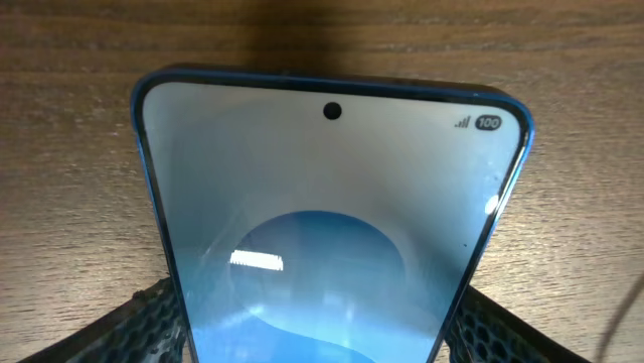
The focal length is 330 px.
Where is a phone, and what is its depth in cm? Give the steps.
Position in the image: (332, 182)
Edge pixels: (156, 214), (499, 214)
Span in pixels = 499 - 156 = 343 px
Actual span ~ 7.5 cm
Distance = focal length * actual span / span in pixels = 330 * 7.5 / 343 = 7.2 cm
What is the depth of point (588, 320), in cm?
14.6
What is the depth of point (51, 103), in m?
0.091
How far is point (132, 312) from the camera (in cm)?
6.9
